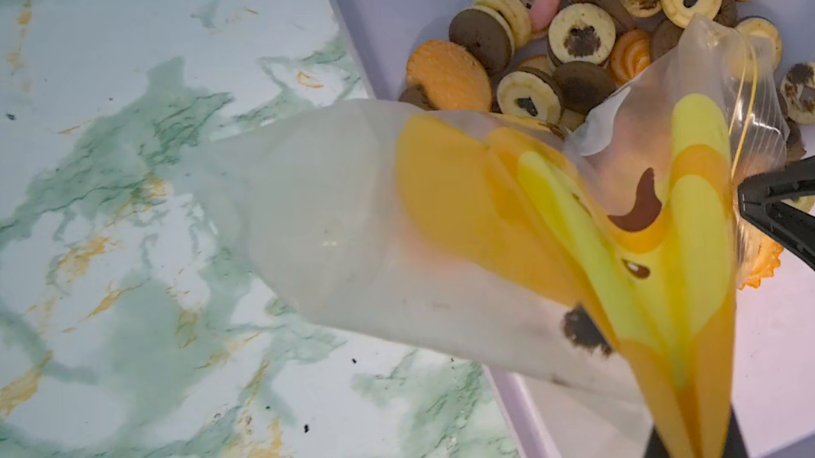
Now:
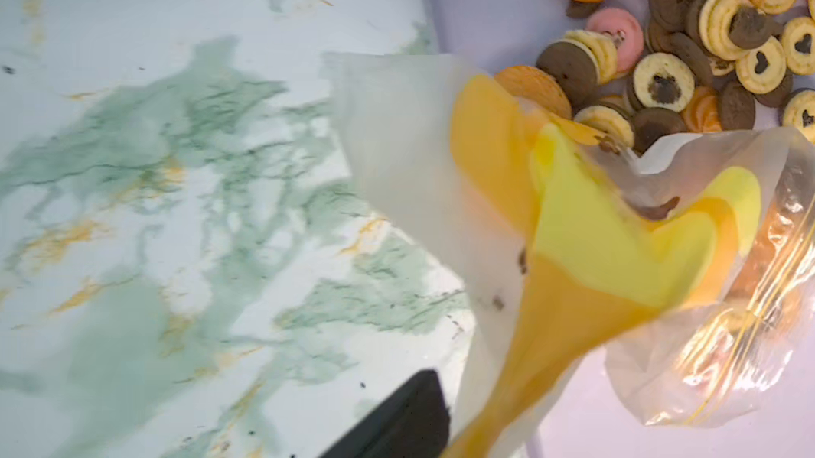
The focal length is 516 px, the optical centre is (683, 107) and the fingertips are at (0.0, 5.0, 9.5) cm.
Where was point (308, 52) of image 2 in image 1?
[245, 60]
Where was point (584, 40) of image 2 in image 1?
[491, 3]
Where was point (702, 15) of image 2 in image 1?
out of view
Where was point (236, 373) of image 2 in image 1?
[245, 357]
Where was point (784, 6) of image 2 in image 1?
out of view
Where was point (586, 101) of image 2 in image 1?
[505, 68]
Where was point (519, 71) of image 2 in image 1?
[432, 46]
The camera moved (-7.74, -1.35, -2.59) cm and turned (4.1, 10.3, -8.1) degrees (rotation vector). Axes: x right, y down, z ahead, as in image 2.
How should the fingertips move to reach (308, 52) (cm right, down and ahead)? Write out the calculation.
In image 1: (245, 60)
Lens distortion: small
Without the rotation = (245, 60) rotated by (-4.1, -10.3, 8.1) degrees = (72, 11)
Disparity in x = 72 − 308 = -236 px
Pixels from centre = 72 − 683 = -611 px
Depth = (focal length × move right − pixels from centre × move ahead) / disparity = (516 × (-7.74) − (-611) × (-2.59)) / (-236) = (-3993.84 − 1582.49) / (-236) = -5576.33 / (-236) = 23.6 cm
Right of the camera = (x − centre x) × depth / focal length = (308 − 683) × 23.6 / 516 = -17.2 cm
Down from the camera = (y − centre y) × depth / focal length = (52 − 107) × 23.6 / 516 = -2.5 cm
Offset = (right, down, depth) − fingertips = (-17.2, -2.5, 23.6) − (0.0, 5.0, 9.5) = (-17.2, -7.5, 14.1) cm
Is that point where the fingertips would close? no
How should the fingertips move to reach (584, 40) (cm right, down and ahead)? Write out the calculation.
In image 1: (491, 3)
Lens distortion: small
Without the rotation = (491, 3) rotated by (-4.1, -10.3, 8.1) degrees = (396, -1)
Disparity in x = 396 − 584 = -188 px
Pixels from centre = 396 − 683 = -287 px
Depth = (focal length × move right − pixels from centre × move ahead) / disparity = (516 × (-7.74) − (-287) × (-2.59)) / (-188) = (-3993.84 − 743.33) / (-188) = -4737.17 / (-188) = 25.2 cm
Right of the camera ≈ -4.8 cm
Down from the camera ≈ -3.1 cm
Offset = (right, down, depth) − fingertips = (-4.8, -3.1, 25.2) − (0.0, 5.0, 9.5) = (-4.8, -8.1, 15.7) cm
Is that point where the fingertips would close? no
